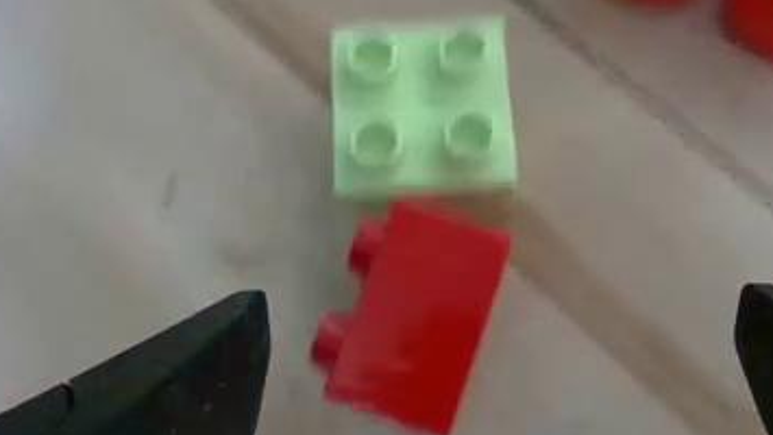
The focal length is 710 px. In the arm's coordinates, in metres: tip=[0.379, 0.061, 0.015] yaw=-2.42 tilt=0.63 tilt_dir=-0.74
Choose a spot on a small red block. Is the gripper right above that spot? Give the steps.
Small red block: pixel (421, 309)
Spot straight below the gripper: (521, 341)
Error right in the image ≈ -0.016 m
Error up in the image ≈ 0.002 m
Image right, in the arm's axes = (cos(yaw), sin(yaw)) = (cos(-2.42), sin(-2.42)) = (-0.751, -0.661)
Image up, in the arm's axes = (-sin(yaw), cos(yaw)) = (0.661, -0.751)
Move = error right × image right + error up × image up = -0.016 × (-0.751, -0.661) + 0.002 × (0.661, -0.751) = (0.013, 0.009) m
Goal = tip + move = (0.379, 0.061) + (0.013, 0.009) = (0.392, 0.070) m
Distance to move = √(0.013² + 0.009²) = 0.016 m
Lined up (within 0.02 m)? 0.016 < 0.02, so yes
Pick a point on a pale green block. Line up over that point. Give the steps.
Pale green block: pixel (423, 112)
Spot straight below the gripper: (521, 341)
Error right in the image ≈ -0.017 m
Error up in the image ≈ 0.038 m
Image right, in the arm's axes = (cos(yaw), sin(yaw)) = (cos(-2.42), sin(-2.42)) = (-0.751, -0.661)
Image up, in the arm's axes = (-sin(yaw), cos(yaw)) = (0.661, -0.751)
Move = error right × image right + error up × image up = -0.017 × (-0.751, -0.661) + 0.038 × (0.661, -0.751) = (0.038, -0.017) m
Goal = tip + move = (0.379, 0.061) + (0.038, -0.017) = (0.417, 0.044) m
Distance to move = √(0.038² + (-0.017)²) = 0.042 m
Lined up before the move (within 0.02 m)? 0.042 ≥ 0.02, so no
